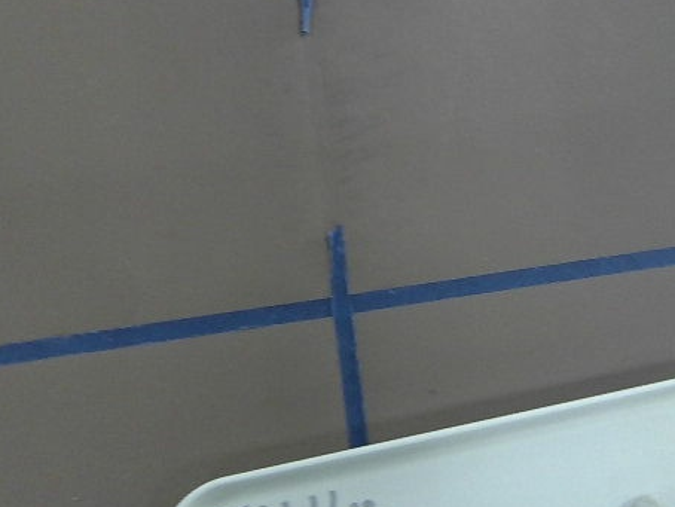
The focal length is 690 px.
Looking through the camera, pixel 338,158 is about 0.360 m away.
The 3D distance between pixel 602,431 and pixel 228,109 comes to 0.255 m.
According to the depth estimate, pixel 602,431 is 0.350 m from the camera.
